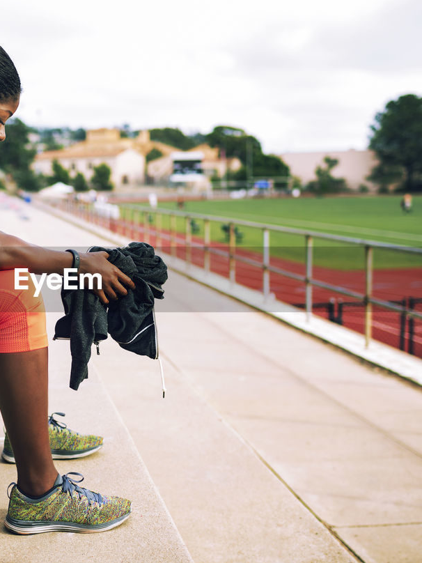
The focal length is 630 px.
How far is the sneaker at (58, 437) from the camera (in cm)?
214.8
